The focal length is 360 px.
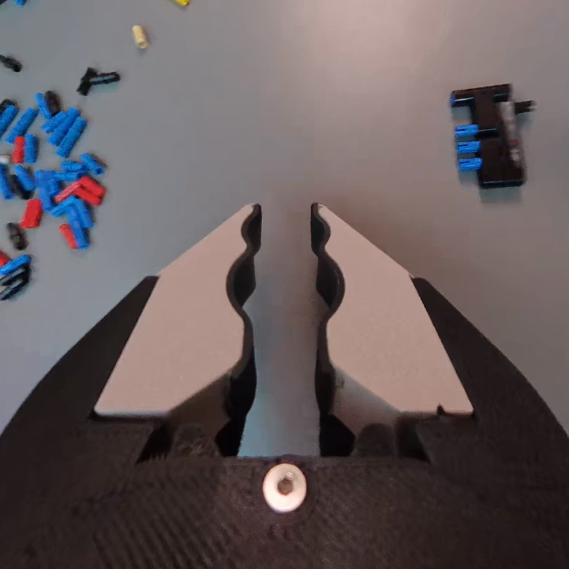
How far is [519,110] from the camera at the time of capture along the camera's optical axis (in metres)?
0.150

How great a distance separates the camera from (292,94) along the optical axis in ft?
0.570

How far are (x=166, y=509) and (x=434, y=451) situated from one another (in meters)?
0.041

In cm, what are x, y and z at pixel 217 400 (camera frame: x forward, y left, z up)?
(7.2, 1.3, -2.1)

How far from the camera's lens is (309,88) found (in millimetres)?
172

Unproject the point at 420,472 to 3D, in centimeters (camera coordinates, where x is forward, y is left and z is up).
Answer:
(5.6, -2.0, -2.6)

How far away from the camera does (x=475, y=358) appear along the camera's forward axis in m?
0.076

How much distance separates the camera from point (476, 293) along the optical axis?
0.153 metres

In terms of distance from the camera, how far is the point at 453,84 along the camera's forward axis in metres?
0.159

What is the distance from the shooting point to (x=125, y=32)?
0.642 ft

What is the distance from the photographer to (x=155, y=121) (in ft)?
0.615

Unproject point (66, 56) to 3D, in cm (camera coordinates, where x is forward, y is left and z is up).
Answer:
(20.2, 13.1, 13.9)

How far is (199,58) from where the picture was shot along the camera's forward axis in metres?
0.185
